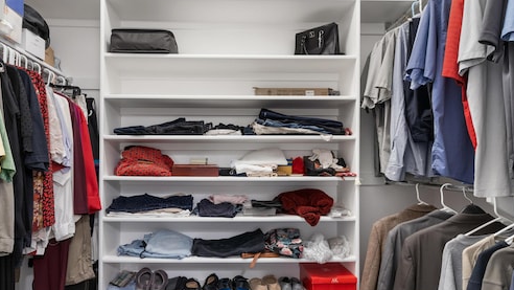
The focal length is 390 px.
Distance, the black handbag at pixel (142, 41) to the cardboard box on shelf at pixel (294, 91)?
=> I'd say 0.92 m.
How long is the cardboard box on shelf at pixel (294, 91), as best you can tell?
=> 0.48 m.
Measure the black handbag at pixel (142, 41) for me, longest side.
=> I'd guess 0.38 m.
